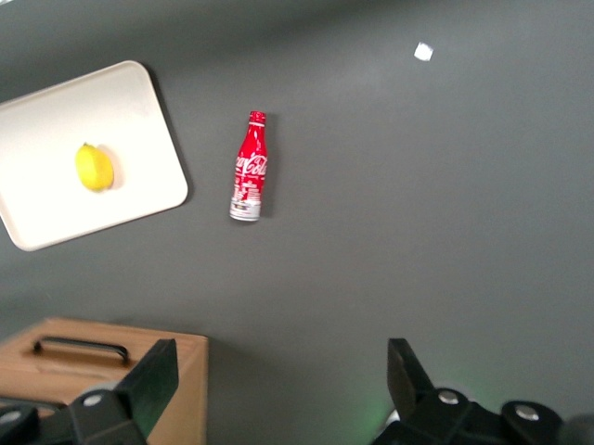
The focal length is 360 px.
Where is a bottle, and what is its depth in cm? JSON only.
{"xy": [249, 169], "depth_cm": 59.7}
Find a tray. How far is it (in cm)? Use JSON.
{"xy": [56, 121], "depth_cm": 64.4}
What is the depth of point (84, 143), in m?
0.650
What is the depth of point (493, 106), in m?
0.595
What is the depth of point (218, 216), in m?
0.657
